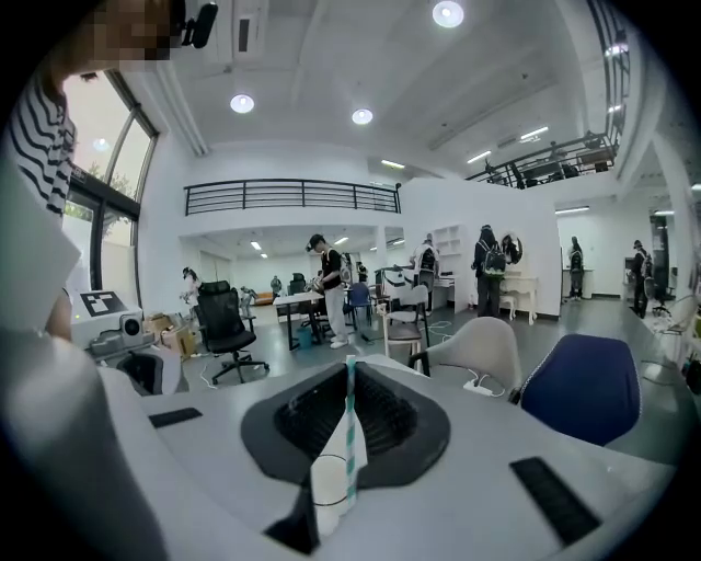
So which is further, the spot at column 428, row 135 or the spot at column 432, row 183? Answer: the spot at column 428, row 135
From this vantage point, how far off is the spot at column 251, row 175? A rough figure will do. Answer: 3.4 meters
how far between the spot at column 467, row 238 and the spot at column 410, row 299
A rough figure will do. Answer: 2.2 meters
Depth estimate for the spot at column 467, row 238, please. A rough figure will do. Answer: 3.0 meters
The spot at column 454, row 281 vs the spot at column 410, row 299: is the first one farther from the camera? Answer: yes
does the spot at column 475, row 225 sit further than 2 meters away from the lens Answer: yes
